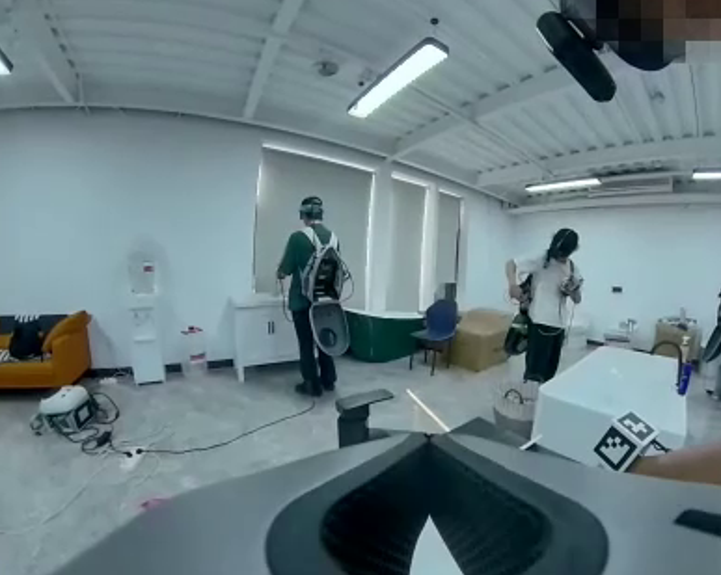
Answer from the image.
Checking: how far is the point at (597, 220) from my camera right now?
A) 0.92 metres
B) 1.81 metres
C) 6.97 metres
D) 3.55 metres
D)
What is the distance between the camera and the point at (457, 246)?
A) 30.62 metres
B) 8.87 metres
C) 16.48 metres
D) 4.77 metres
D)
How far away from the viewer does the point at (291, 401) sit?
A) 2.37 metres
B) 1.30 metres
A)
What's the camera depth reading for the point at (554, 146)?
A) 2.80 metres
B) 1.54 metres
A)
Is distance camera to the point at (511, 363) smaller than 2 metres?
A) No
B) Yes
A)
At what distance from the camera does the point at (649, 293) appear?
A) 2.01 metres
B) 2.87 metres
B)
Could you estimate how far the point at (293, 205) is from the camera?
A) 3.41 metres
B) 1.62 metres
A)
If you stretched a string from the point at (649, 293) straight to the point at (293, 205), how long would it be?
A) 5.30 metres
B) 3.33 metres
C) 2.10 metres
A)
